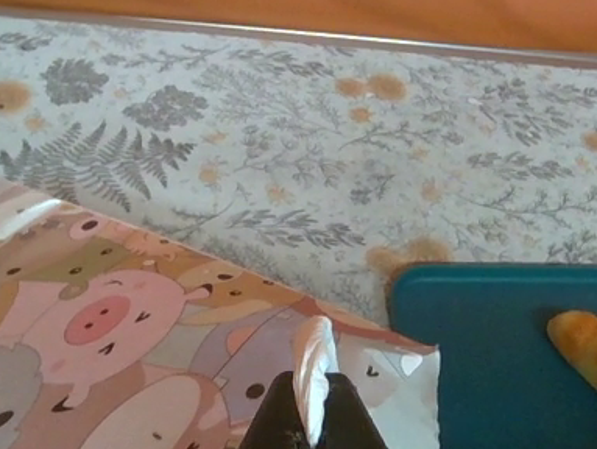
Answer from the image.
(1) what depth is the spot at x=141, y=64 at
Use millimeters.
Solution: 571 mm or so.
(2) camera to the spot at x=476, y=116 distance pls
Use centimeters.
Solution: It's roughly 60.7 cm from the lens.
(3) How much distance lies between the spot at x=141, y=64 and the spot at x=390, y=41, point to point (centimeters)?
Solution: Around 27.2 cm.
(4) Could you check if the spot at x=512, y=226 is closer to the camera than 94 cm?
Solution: Yes
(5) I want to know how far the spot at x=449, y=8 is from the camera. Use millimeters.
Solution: Around 670 mm.
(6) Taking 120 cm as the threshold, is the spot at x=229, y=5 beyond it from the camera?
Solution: No
